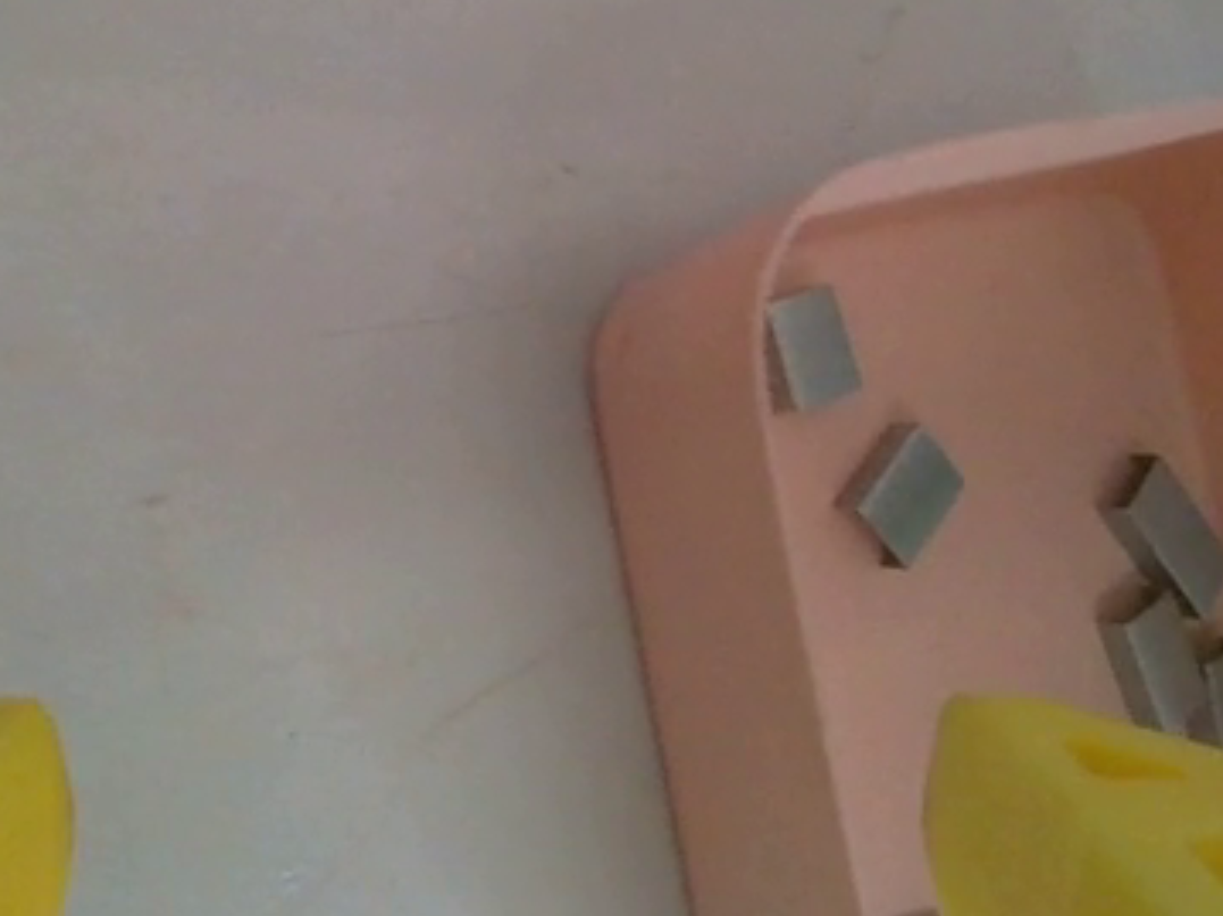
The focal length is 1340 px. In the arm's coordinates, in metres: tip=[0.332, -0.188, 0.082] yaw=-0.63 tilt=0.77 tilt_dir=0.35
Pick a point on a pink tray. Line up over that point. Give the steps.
Pink tray: at (1211, 287)
Going straight down, the gripper lands at: (217, 665)
Gap right in the image ~ 0.169 m
Gap up in the image ~ 0.052 m
Image right, in the arm's axes = (cos(yaw), sin(yaw)) = (cos(-0.63), sin(-0.63)) = (0.808, -0.589)
Image up, in the arm's axes = (-sin(yaw), cos(yaw)) = (0.589, 0.808)
Move = gap right * image right + gap up * image up = 0.169 * (0.808, -0.589) + 0.052 * (0.589, 0.808) = (0.167, -0.058) m
New position = tip + move = (0.332, -0.188) + (0.167, -0.058) = (0.499, -0.246) m
Distance to move = sqrt(0.167**2 + (-0.058)**2) = 0.177 m
Lined up before the move (within 0.02 m)? 0.177 >= 0.02, so no
